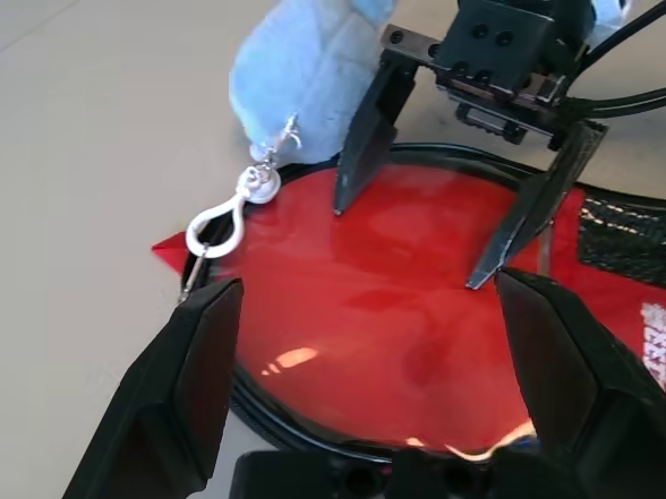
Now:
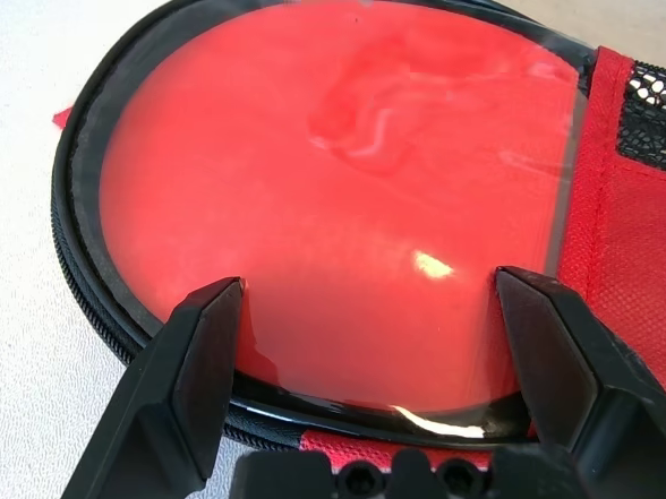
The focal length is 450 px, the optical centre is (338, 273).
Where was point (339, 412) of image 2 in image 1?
moved
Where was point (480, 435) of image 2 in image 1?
hidden
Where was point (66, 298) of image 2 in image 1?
hidden
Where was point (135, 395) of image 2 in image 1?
on the gripper
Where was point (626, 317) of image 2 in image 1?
hidden
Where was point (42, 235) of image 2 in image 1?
hidden
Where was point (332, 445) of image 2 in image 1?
hidden
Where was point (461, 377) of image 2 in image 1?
[492, 443]
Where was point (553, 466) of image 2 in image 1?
on the gripper
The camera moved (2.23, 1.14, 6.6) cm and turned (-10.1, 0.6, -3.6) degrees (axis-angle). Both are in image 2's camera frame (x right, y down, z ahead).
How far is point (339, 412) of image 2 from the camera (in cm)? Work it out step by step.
In image 1: it moved, so can't triangulate
Depth ≈ 11.0 cm
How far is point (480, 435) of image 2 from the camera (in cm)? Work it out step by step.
In image 1: hidden, so can't triangulate
Depth ≈ 10.7 cm
